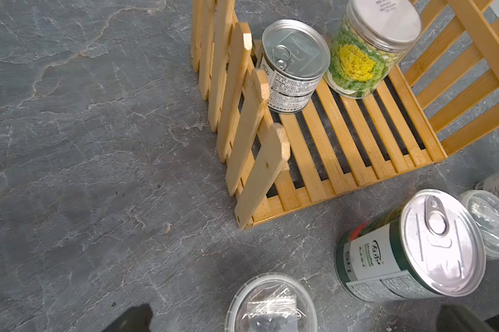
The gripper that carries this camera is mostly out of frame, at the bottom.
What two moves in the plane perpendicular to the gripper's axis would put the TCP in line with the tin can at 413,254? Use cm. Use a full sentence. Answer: To line the gripper up with the tin can at 413,254 in its own frame, it should move 8.8 cm to the right and 6.9 cm down.
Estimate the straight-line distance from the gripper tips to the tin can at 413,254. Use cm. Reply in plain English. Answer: Straight-line range from the fingertips to the tin can at 413,254: 15.0 cm.
